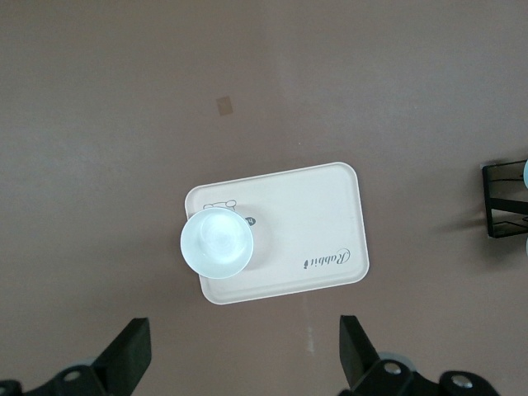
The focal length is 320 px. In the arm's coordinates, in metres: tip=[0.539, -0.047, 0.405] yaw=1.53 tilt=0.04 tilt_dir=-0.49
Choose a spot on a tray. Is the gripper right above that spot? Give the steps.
Tray: pixel (303, 214)
Spot straight below the gripper: (265, 207)
Offset right in the image ≈ 0.067 m
Offset up in the image ≈ -0.014 m
Image right, in the arm's axes = (cos(yaw), sin(yaw)) = (cos(1.53), sin(1.53)) = (0.041, 0.999)
Image up, in the arm's axes = (-sin(yaw), cos(yaw)) = (-0.999, 0.041)
Move = offset right × image right + offset up × image up = 0.067 × (0.041, 0.999) + (-0.014) × (-0.999, 0.041) = (0.017, 0.066) m
Goal = tip + move = (0.539, -0.047) + (0.017, 0.066) = (0.556, 0.019) m
Length of the move = √(0.017² + 0.066²) = 0.068 m
Lined up (within 0.02 m)? 0.068 ≥ 0.02, so no
